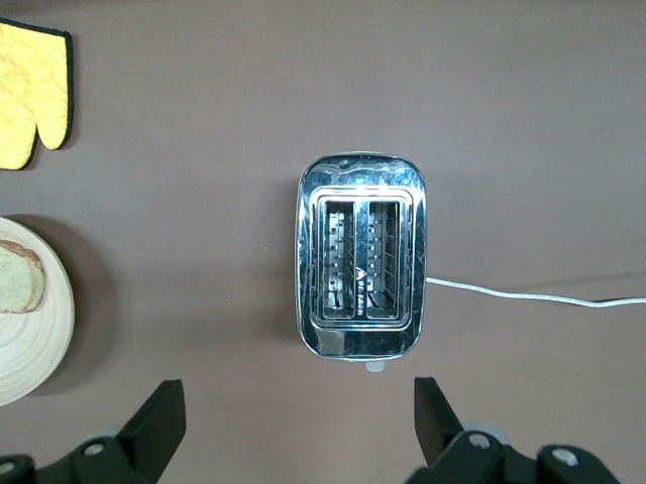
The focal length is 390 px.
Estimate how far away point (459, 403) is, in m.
0.66
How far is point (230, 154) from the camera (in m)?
0.63
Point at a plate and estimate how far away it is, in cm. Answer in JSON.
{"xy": [31, 333], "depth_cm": 63.0}
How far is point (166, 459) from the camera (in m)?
0.13
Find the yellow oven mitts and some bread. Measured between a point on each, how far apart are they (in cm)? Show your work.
Yellow oven mitts: at (31, 96), depth ≈ 60.7 cm
Bread: at (20, 278), depth ≈ 60.1 cm
Difference in the image plane ≈ 28.7 cm
Depth difference = 60.7 − 60.1 = 0.6 cm
Total distance = √(difference in the image plane² + depth difference²) = √(28.7² + 0.6²) = 28.7 cm
